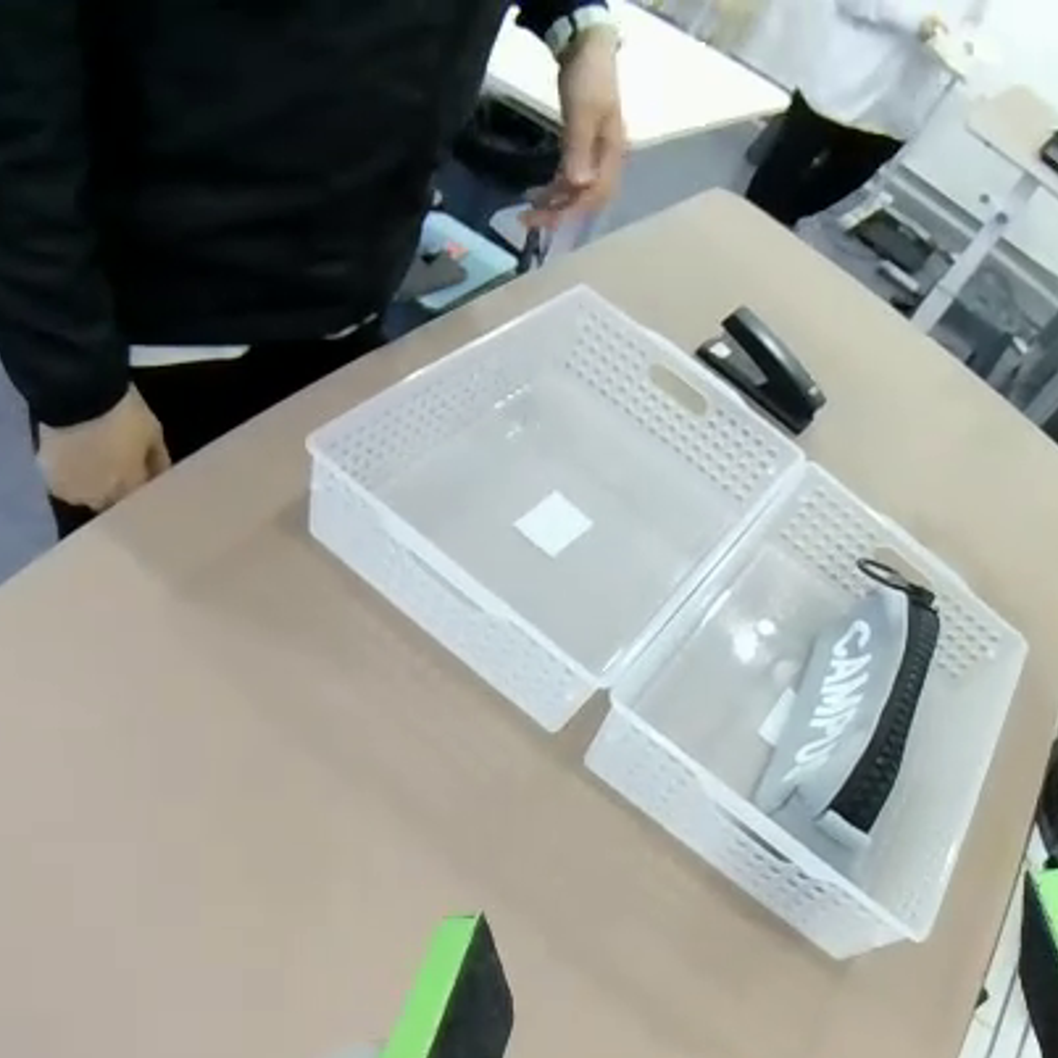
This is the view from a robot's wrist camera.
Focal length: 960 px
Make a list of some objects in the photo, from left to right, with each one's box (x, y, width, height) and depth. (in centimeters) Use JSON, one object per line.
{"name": "white plastic basket", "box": [308, 287, 495, 445], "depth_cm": 63.8}
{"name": "white plastic basket", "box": [587, 466, 439, 492], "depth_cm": 58.2}

